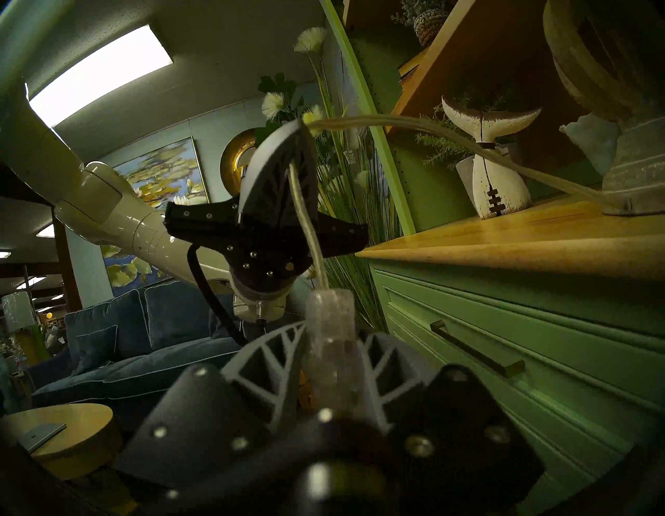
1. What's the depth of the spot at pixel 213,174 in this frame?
about 228.7 cm
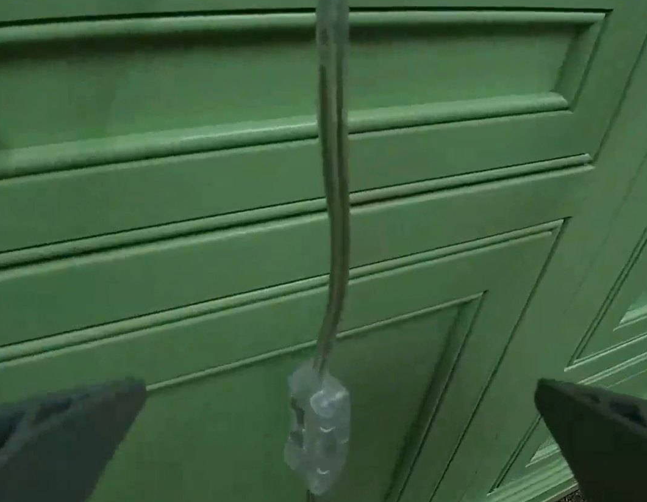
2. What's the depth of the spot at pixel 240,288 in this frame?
about 28.6 cm
